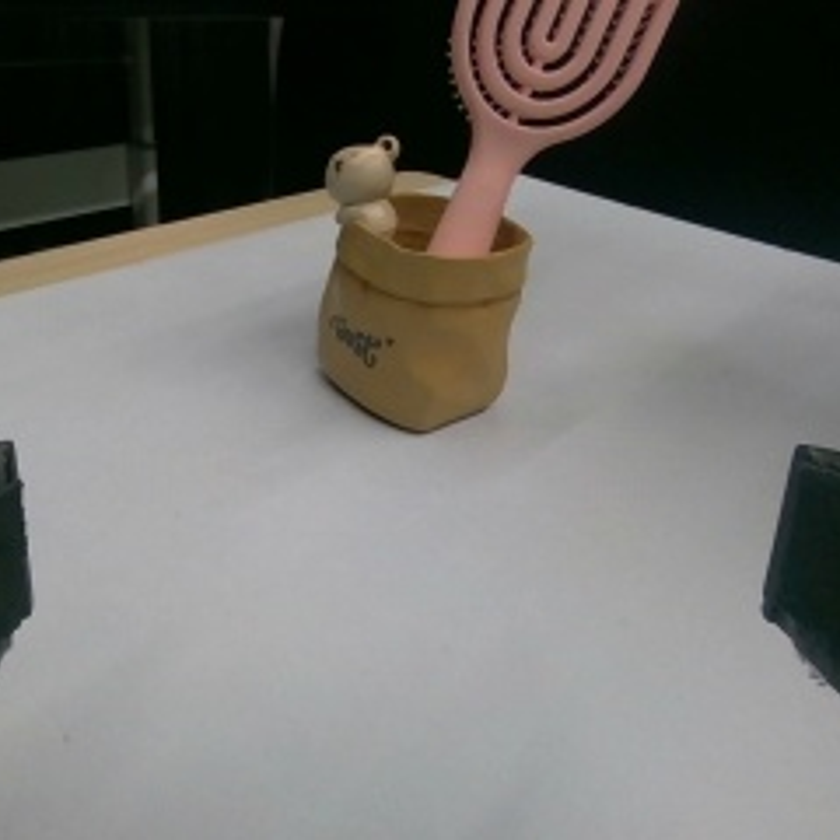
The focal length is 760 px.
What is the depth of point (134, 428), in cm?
30.4
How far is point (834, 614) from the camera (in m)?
0.073
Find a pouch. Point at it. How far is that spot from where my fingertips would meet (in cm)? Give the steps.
Where the fingertips would meet: at (393, 469), depth ≈ 11.4 cm
Pouch: at (421, 316), depth ≈ 28.6 cm
Ahead = object depth - fingertip depth = 28.6 - 11.4 = 17.2 cm
Right of the fingertips ≈ 2.5 cm
Down from the fingertips ≈ -4.6 cm
Distance = √(ahead² + right² + down²) = √(17.2² + 2.5² + (-4.6)²) = 18.0 cm
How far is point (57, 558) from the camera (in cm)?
24.0
